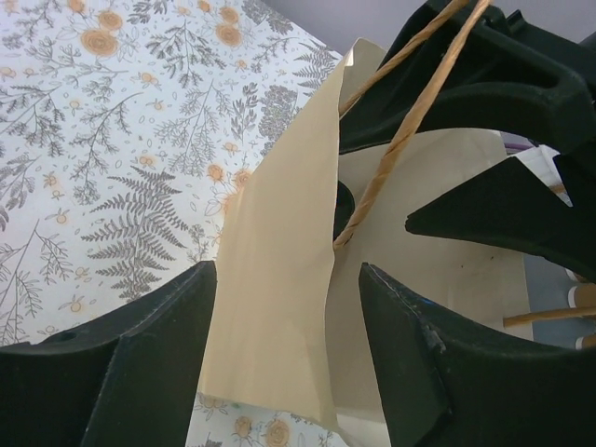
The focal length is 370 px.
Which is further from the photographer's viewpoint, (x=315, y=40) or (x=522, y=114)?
(x=315, y=40)

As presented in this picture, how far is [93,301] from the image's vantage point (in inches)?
13.59

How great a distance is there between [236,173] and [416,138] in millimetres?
246

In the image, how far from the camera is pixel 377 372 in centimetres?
12.0

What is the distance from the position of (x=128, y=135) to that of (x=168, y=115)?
0.185 feet

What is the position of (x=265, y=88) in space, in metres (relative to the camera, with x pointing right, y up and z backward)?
(-0.036, 0.203, -0.536)

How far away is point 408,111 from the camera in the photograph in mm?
155

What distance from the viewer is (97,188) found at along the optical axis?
38.1 centimetres

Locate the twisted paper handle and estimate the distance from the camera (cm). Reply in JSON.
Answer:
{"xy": [400, 140], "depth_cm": 15.5}

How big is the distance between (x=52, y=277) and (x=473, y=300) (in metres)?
0.356

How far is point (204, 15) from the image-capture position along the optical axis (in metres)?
0.530

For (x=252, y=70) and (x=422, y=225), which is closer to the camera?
(x=422, y=225)

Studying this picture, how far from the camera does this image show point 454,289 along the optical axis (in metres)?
0.255

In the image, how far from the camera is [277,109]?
20.95 inches

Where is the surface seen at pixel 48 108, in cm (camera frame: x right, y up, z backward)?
(-25.8, 12.6, -38.6)

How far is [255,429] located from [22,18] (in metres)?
0.516

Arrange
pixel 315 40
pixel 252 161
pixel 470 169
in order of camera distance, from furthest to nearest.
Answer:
1. pixel 315 40
2. pixel 252 161
3. pixel 470 169

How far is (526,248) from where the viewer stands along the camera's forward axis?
7.36 inches
